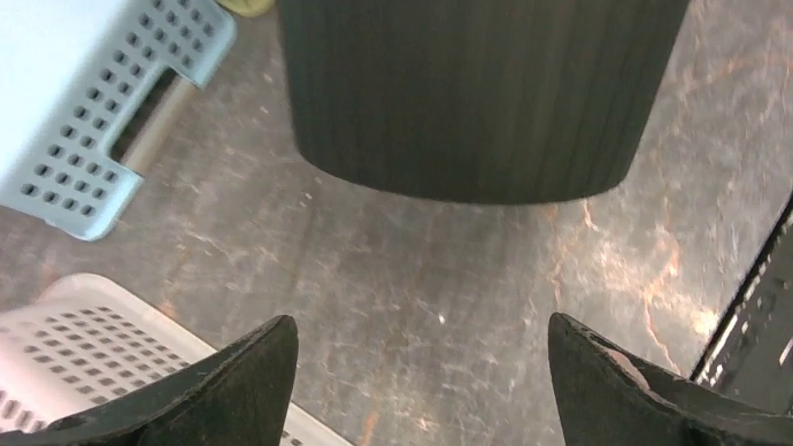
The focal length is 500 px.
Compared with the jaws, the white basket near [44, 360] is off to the left.
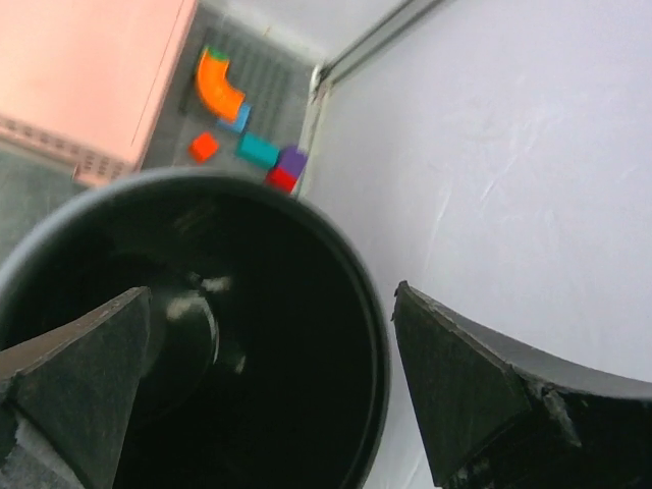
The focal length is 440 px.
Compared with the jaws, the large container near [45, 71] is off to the left.
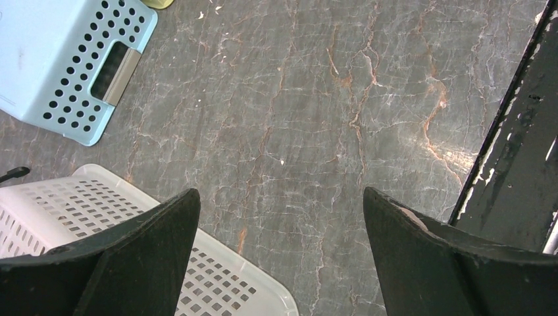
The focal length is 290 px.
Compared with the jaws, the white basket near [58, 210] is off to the left.
